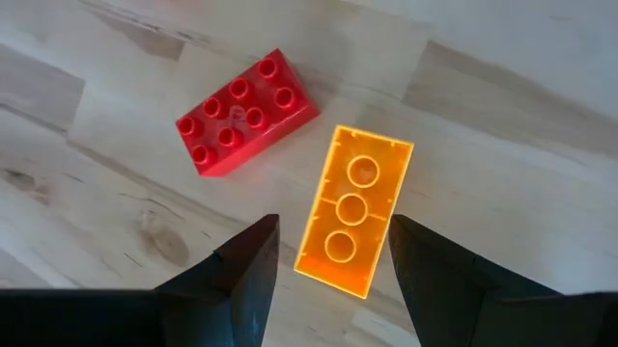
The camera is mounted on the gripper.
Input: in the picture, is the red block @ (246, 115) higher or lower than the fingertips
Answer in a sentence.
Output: The red block @ (246, 115) is higher in the picture.
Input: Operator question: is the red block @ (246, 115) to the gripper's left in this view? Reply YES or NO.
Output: YES
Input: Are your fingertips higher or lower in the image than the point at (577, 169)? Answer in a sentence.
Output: The fingertips are lower in the image.
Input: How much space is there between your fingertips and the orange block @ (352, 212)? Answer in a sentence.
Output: Right now, the orange block @ (352, 212) is 2.2 cm from the gripper tips.
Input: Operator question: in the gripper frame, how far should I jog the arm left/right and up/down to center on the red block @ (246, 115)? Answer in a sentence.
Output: To center the red block @ (246, 115) on the tool axis, the gripper moves 3.9 cm to the left and 3.3 cm up.
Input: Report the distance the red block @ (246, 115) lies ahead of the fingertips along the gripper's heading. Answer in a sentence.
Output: Projected onto the approach axis, the distance from the fingertips to the red block @ (246, 115) comes to 4.5 cm.
